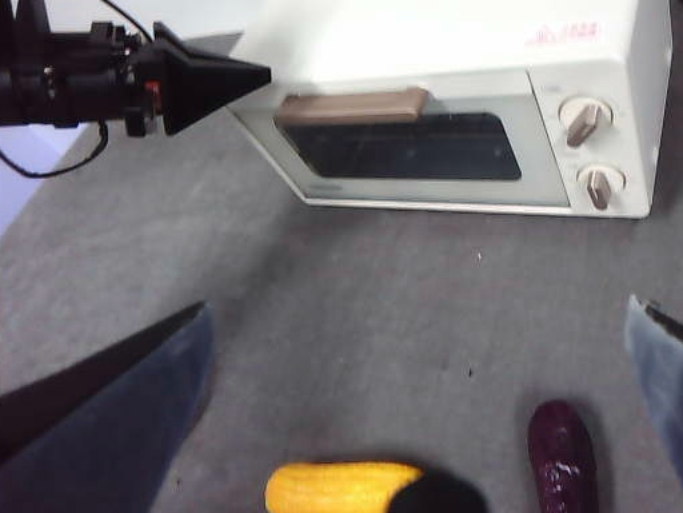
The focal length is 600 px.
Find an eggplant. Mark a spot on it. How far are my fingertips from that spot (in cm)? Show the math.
Where the fingertips would meet: pixel (427, 317), depth ≈ 13.4 cm
Eggplant: pixel (563, 465), depth ≈ 39.8 cm
Ahead = object depth - fingertip depth = 39.8 - 13.4 = 26.4 cm
Right of the fingertips ≈ 8.9 cm
Down from the fingertips ≈ 14.8 cm
Total distance = √(ahead² + right² + down²) = √(26.4² + 8.9² + 14.8²) = 31.5 cm
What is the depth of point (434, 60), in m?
0.437
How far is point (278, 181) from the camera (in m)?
0.745
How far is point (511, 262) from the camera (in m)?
0.555
